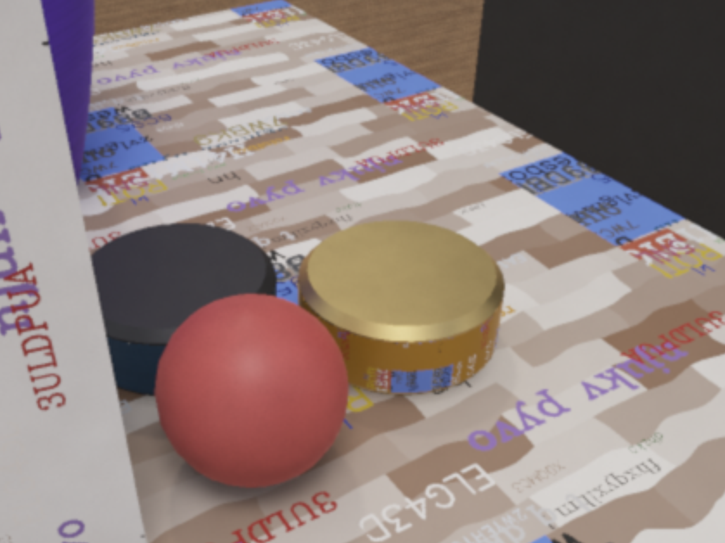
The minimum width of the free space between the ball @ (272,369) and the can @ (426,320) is 1.6 centimeters.
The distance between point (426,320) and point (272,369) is 8.2 centimeters.
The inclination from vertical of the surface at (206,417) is 25°.
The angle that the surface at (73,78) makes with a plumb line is 11°.
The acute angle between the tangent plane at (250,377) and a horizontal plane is 41°.
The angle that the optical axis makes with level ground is 34°.
